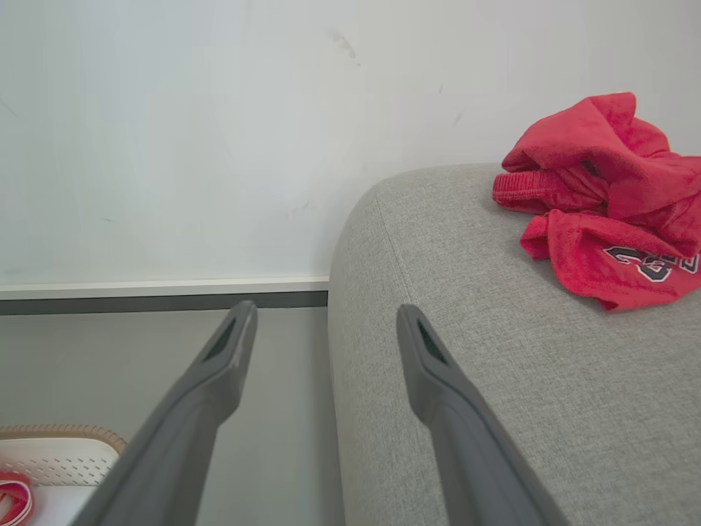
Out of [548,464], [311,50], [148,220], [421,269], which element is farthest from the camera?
[148,220]

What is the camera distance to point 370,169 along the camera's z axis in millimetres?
536

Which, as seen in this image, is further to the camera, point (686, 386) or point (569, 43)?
point (569, 43)

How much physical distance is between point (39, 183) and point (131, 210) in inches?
4.93

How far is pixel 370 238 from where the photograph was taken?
0.330 metres

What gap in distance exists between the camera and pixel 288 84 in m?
0.455

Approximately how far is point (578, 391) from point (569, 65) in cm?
48.1

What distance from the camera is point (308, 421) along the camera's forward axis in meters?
0.504

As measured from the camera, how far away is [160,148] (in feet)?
1.569

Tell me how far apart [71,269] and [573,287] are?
27.73 inches

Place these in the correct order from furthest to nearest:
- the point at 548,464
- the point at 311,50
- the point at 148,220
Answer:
the point at 148,220 > the point at 311,50 > the point at 548,464

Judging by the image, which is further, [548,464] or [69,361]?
[69,361]

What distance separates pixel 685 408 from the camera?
15.4cm

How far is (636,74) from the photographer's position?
497 millimetres

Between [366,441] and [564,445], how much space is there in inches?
4.61

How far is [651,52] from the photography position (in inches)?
18.98

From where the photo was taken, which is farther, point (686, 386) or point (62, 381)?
point (62, 381)

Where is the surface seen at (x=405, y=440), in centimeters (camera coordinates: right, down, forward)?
(3.0, 9.8, 18.9)

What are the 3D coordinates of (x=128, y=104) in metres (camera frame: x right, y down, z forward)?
(-0.281, -0.202, 0.441)

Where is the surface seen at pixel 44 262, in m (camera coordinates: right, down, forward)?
(-0.516, -0.002, 0.554)

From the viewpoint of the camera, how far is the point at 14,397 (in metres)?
0.481

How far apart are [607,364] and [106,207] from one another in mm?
616

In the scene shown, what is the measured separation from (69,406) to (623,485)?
64.7cm
